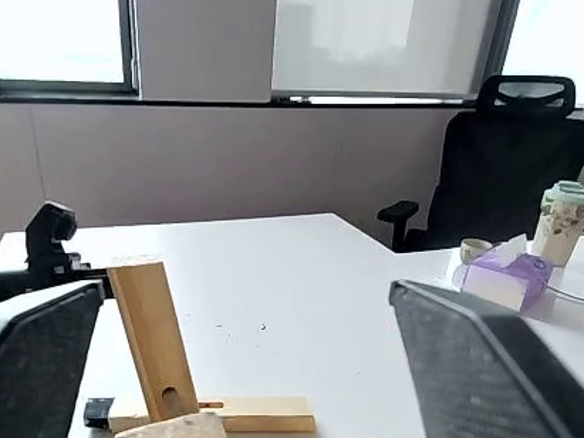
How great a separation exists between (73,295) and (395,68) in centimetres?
193.9

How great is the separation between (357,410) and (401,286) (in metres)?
0.42

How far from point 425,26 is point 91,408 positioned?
1.88 meters

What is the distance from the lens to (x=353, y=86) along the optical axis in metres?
1.81

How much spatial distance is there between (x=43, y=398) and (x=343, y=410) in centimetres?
44.5

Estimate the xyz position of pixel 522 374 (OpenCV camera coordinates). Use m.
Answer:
(0.033, 0.022, 0.062)

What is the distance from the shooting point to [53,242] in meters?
0.35

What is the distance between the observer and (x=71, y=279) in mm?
340

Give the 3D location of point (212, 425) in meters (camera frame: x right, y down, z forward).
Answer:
(-0.027, 0.070, 0.138)

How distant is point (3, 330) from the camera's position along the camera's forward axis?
0.216 ft

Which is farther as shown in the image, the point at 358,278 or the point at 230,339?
the point at 358,278

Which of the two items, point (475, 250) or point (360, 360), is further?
point (475, 250)

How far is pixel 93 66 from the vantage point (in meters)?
1.45

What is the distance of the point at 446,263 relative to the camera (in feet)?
2.86

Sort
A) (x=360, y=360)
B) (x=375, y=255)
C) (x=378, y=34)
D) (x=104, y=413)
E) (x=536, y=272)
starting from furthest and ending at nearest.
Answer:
1. (x=378, y=34)
2. (x=375, y=255)
3. (x=536, y=272)
4. (x=360, y=360)
5. (x=104, y=413)

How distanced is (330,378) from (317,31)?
57.75 inches

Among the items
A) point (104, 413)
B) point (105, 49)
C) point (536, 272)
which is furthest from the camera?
point (105, 49)

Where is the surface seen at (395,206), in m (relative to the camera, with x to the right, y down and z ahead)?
(0.364, -0.039, 1.568)

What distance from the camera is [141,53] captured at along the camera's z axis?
136.3 centimetres

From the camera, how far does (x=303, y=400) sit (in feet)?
1.45

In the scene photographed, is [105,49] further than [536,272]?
Yes

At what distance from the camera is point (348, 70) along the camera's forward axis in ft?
5.86

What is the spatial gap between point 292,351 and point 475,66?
1.84 metres
